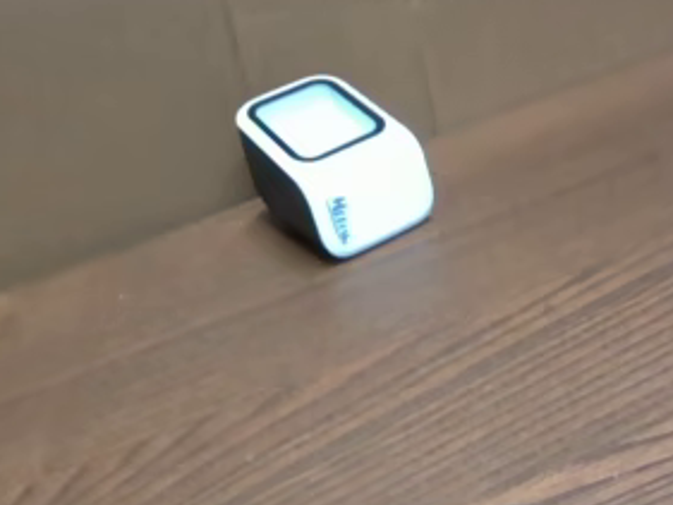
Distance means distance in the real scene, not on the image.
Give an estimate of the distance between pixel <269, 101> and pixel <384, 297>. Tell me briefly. 17.7 cm or so.
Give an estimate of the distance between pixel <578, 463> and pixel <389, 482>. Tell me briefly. 7.7 cm or so.
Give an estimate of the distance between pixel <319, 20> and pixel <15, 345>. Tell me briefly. 33.3 cm or so.
